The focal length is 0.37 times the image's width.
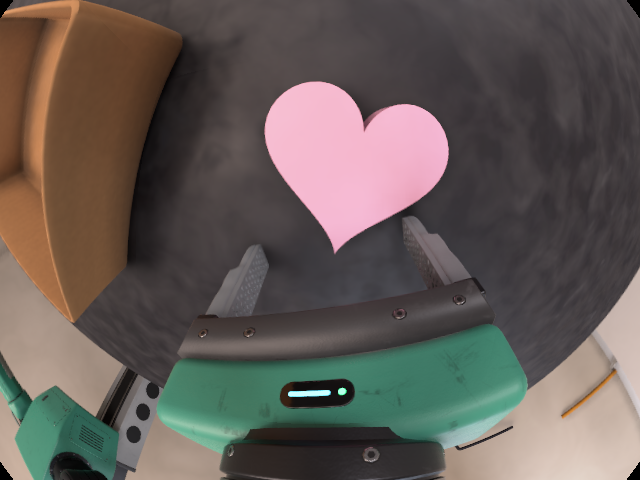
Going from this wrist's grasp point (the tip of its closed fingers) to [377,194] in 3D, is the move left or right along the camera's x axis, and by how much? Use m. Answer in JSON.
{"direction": "right", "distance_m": 0.023}

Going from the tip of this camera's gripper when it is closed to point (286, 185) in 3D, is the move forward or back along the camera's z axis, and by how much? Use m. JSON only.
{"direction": "back", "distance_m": 0.019}

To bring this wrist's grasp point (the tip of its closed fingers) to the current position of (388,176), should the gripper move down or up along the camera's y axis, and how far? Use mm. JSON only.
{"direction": "up", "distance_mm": 36}

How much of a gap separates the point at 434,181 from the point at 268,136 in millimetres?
93

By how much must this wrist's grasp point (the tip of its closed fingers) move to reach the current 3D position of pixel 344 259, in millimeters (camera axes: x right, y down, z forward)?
(9, 12, 6)

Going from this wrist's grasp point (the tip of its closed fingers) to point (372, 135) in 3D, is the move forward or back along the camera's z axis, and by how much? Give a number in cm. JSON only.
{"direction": "back", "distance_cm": 5.6}

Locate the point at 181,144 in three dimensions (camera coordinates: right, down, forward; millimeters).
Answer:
(-95, -65, 132)

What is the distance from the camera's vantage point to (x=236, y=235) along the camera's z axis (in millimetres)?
164

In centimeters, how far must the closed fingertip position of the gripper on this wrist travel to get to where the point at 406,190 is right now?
6.5

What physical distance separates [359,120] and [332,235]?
0.066 metres

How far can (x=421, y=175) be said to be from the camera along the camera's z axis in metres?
0.117

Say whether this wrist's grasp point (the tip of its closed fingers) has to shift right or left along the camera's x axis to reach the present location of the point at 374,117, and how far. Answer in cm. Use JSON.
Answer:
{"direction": "right", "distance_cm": 1.9}

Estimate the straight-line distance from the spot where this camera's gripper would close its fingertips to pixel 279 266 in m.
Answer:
0.045

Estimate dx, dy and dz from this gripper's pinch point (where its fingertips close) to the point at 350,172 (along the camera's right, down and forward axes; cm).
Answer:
(0.7, -3.8, -4.6)

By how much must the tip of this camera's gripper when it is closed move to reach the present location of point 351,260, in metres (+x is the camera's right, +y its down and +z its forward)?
(0.015, 0.013, 0.007)

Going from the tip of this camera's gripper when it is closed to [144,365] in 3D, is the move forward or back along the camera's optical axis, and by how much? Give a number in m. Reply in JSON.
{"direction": "forward", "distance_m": 0.138}

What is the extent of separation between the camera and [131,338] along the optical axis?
259 mm

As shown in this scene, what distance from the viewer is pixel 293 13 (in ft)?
0.300

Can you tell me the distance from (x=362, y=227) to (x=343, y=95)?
73mm

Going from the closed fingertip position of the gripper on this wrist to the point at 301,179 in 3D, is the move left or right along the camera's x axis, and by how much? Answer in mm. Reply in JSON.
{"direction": "left", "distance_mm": 18}
